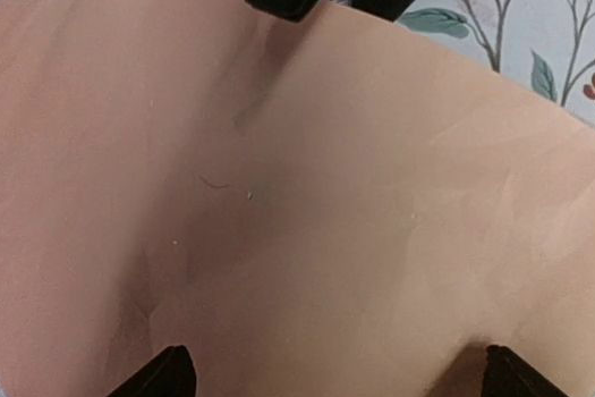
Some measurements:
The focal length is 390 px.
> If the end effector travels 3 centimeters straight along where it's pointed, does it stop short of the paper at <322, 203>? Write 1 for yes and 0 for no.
1
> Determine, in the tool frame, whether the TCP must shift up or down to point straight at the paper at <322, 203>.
up
